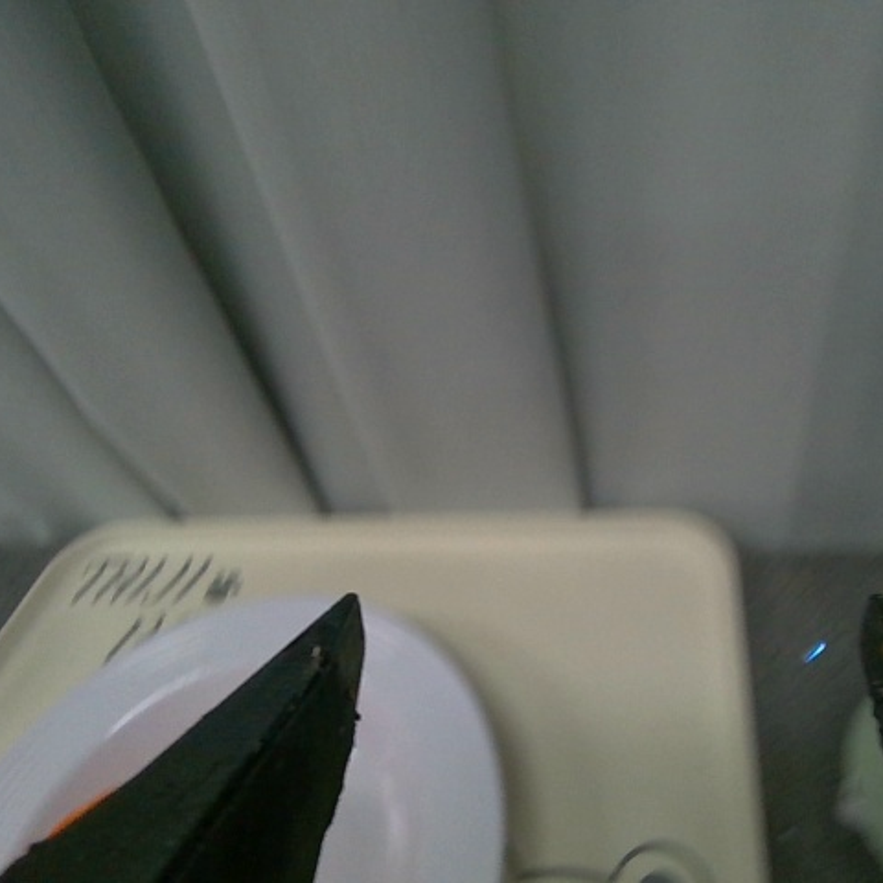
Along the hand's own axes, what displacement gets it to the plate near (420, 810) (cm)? Move 5.5 centimeters to the left, 19.8 centimeters down and 10.2 centimeters forward.
